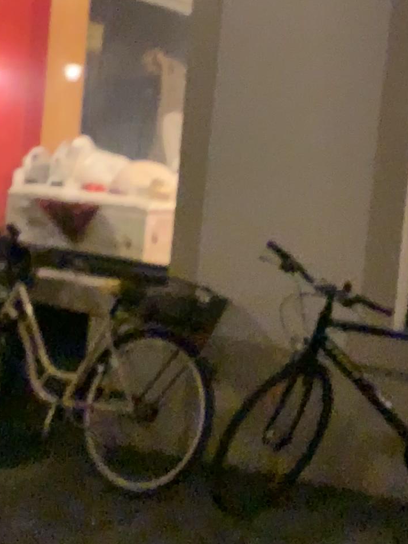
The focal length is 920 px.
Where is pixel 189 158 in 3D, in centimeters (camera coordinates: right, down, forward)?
(-7, -54, 435)

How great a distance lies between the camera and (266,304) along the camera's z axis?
4.18 meters

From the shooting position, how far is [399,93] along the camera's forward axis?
3810 mm

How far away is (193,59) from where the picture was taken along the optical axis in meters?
4.29

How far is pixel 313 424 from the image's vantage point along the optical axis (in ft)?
13.1

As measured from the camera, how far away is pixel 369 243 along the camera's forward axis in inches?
156

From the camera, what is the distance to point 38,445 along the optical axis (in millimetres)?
4762

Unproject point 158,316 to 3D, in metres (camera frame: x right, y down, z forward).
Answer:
(-0.20, 0.20, 4.19)

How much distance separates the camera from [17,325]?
4635mm

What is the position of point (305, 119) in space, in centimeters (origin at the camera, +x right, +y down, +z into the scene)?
(45, -68, 406)

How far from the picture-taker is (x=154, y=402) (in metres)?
4.49

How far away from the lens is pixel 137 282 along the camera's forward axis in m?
4.50
